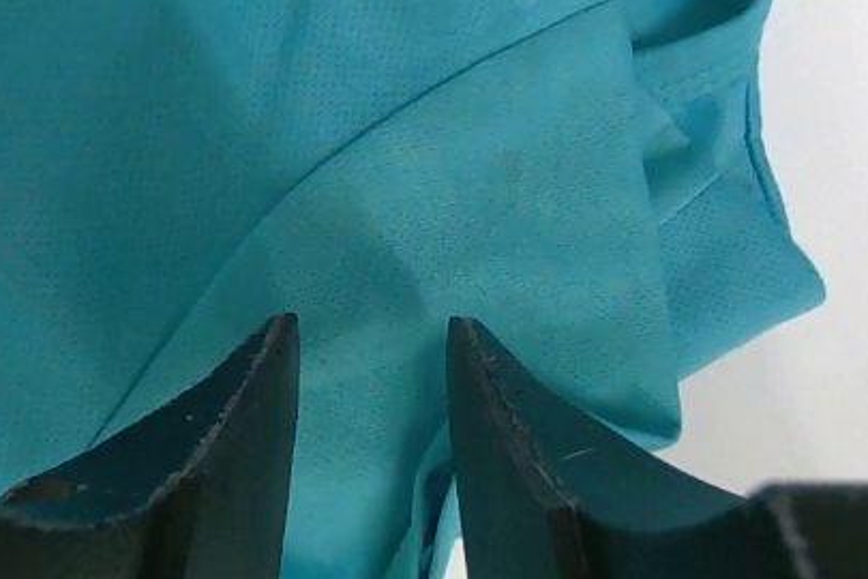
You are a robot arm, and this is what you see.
How far would my fingertips travel in a straight line to get to the teal cloth at (114, 41) (centimetres)? Digits only. Answer: 6.7
